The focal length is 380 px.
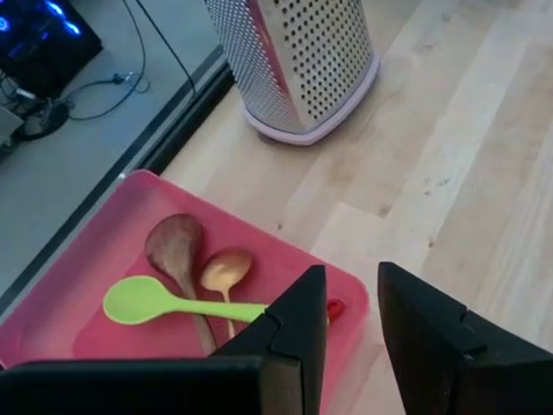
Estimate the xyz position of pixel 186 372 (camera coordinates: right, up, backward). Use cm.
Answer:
(-0.8, -1.6, -3.6)

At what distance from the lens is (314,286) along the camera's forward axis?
3.43 inches

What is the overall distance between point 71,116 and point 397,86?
2228mm

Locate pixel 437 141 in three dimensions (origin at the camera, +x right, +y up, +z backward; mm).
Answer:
(160, 66, -360)

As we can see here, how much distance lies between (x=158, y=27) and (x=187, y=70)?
20.44 inches

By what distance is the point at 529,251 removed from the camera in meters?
0.28

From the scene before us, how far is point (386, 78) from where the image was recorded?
0.42 meters

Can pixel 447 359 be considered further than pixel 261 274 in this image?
No

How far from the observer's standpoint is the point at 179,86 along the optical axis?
204.4 cm

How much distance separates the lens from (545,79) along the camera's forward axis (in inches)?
13.89

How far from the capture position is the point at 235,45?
33.6 cm

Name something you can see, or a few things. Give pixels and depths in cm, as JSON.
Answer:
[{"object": "red tray", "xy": [55, 317], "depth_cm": 38.2}, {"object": "brown spoon", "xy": [177, 244], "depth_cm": 37.2}, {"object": "green spoon", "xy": [165, 302], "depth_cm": 34.1}]

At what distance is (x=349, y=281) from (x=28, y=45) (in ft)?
8.34

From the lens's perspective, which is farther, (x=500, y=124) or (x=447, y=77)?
(x=447, y=77)

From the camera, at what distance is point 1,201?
6.660 feet

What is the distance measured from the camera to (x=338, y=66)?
0.36 metres

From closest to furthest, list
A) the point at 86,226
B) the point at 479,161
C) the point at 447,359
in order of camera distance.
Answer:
the point at 447,359, the point at 479,161, the point at 86,226

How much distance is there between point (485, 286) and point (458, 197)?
8.4cm
